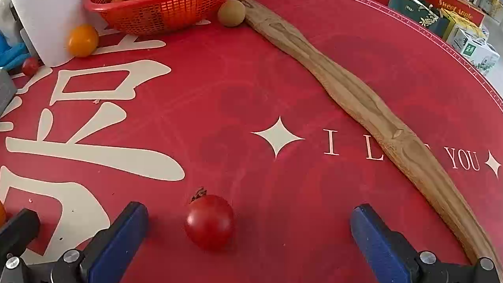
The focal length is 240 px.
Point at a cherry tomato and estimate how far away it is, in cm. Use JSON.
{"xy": [210, 224], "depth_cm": 9.2}
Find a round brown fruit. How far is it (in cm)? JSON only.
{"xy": [231, 13], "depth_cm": 19.7}
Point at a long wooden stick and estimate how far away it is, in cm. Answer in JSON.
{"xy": [400, 144], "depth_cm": 12.6}
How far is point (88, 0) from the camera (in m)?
0.17
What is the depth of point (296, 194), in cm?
11.9
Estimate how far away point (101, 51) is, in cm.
19.7
